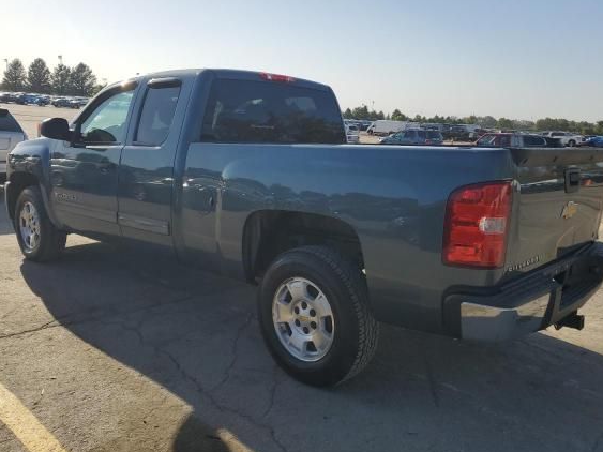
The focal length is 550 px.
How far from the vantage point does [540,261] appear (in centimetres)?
309

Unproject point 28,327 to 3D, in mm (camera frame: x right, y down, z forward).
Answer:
(-2045, 757, 4135)

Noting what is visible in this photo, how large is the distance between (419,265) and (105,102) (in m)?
3.52

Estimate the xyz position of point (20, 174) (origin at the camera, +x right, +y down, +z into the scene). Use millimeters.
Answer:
(-3023, -560, 5926)

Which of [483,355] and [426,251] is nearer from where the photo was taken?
[426,251]

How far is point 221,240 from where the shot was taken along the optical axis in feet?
12.4

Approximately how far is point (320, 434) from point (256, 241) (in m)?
1.38

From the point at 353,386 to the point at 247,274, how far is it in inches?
40.9

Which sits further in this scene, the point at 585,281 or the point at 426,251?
the point at 585,281

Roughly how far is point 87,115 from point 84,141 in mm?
265

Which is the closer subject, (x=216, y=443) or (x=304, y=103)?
(x=216, y=443)

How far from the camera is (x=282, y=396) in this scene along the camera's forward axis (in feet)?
10.6

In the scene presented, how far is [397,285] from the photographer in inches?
115

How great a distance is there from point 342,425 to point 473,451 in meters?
0.68

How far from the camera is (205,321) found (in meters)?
4.41

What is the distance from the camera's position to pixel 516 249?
2.79 m

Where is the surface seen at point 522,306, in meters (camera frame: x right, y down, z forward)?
(1.09, 0.40, 2.70)

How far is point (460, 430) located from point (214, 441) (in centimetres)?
130

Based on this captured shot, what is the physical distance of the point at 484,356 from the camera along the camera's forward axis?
156 inches

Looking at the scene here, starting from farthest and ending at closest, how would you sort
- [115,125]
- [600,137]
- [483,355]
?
[600,137], [115,125], [483,355]

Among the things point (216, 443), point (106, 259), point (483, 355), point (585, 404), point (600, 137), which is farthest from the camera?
point (600, 137)

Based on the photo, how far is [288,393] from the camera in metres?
3.29

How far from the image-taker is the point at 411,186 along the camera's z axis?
2.77 m
